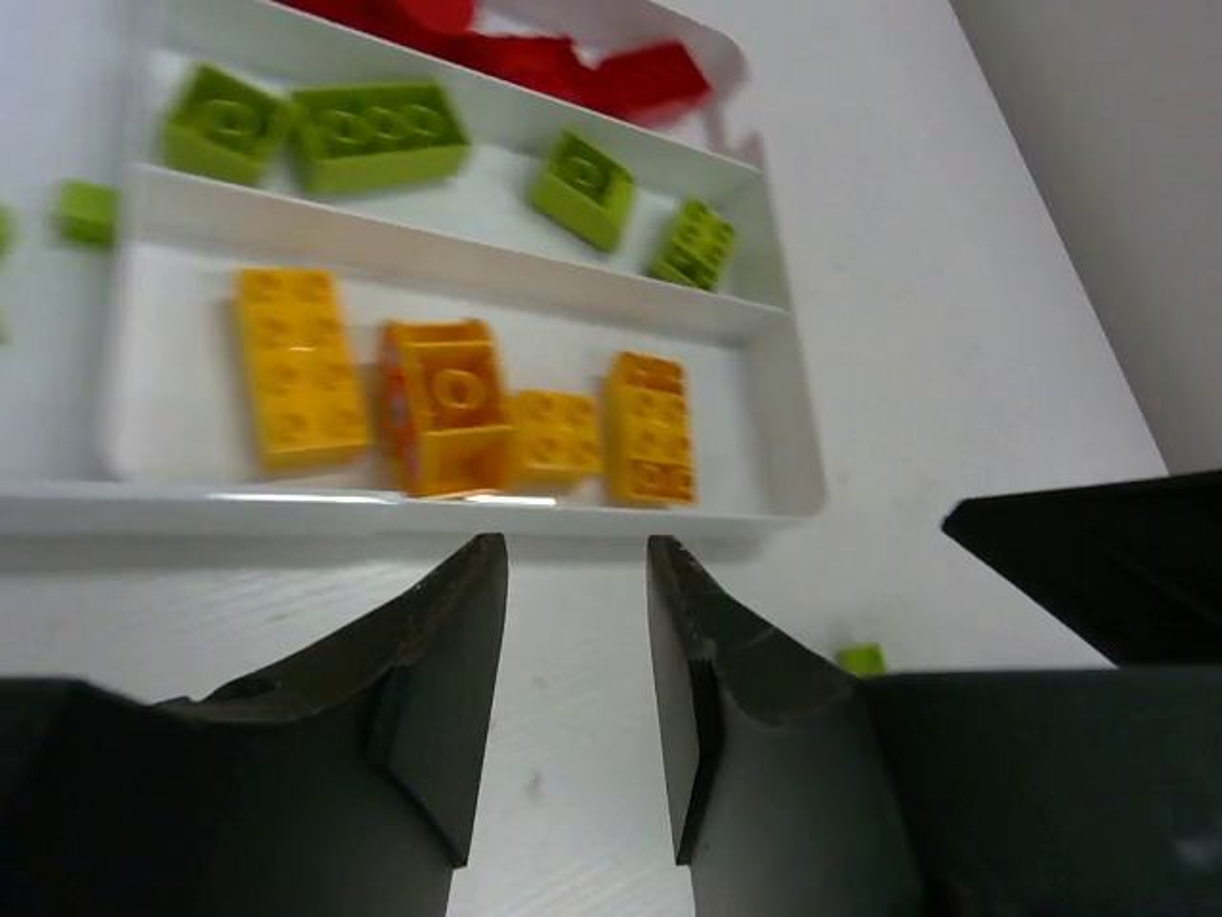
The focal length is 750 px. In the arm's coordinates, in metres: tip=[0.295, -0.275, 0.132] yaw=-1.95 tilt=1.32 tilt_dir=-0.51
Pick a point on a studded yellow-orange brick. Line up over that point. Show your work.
Studded yellow-orange brick: pixel (302, 383)
Where the gripper would land: (423, 645)
Offset right in the picture ≈ -0.053 m
Offset up in the picture ≈ 0.075 m
Picture right, in the arm's axes = (cos(yaw), sin(yaw)) = (cos(-1.95), sin(-1.95)) = (-0.370, -0.929)
Picture up, in the arm's axes = (-sin(yaw), cos(yaw)) = (0.929, -0.370)
Move = offset right · picture right + offset up · picture up = -0.053 · (-0.370, -0.929) + 0.075 · (0.929, -0.370) = (0.089, 0.021) m
New position = tip + move = (0.295, -0.275) + (0.089, 0.021) = (0.384, -0.254) m
Distance to move = √(0.089² + 0.021²) = 0.091 m
Lined up to begin with (within 0.02 m)? 0.091 ≥ 0.02, so no
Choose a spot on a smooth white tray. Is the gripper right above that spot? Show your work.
Smooth white tray: pixel (455, 249)
Where the gripper would land: (423, 645)
Offset right in the picture ≈ -0.011 m, ignoring height (the point only appears right of the landing spot because of the viewpoint)
Offset up in the picture ≈ 0.138 m
Picture right, in the arm's axes = (cos(yaw), sin(yaw)) = (cos(-1.95), sin(-1.95)) = (-0.370, -0.929)
Picture up, in the arm's axes = (-sin(yaw), cos(yaw)) = (0.929, -0.370)
Move = offset right · picture right + offset up · picture up = -0.011 · (-0.370, -0.929) + 0.138 · (0.929, -0.370) = (0.132, -0.041) m
New position = tip + move = (0.295, -0.275) + (0.132, -0.041) = (0.427, -0.316) m
Distance to move = √(0.132² + (-0.041)²) = 0.138 m
Lined up (within 0.02 m)? 0.138 ≥ 0.02, so no
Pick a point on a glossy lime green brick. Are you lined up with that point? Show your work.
Glossy lime green brick: pixel (583, 190)
Where the gripper would land: (423, 645)
Offset right in the picture ≈ 0.043 m
Offset up in the picture ≈ 0.194 m
Picture right, in the arm's axes = (cos(yaw), sin(yaw)) = (cos(-1.95), sin(-1.95)) = (-0.370, -0.929)
Picture up, in the arm's axes = (-sin(yaw), cos(yaw)) = (0.929, -0.370)
Move = offset right · picture right + offset up · picture up = 0.043 · (-0.370, -0.929) + 0.194 · (0.929, -0.370) = (0.164, -0.112) m
New position = tip + move = (0.295, -0.275) + (0.164, -0.112) = (0.459, -0.387) m
Distance to move = √(0.164² + (-0.112)²) = 0.199 m
Lined up (within 0.02 m)? 0.199 ≥ 0.02, so no
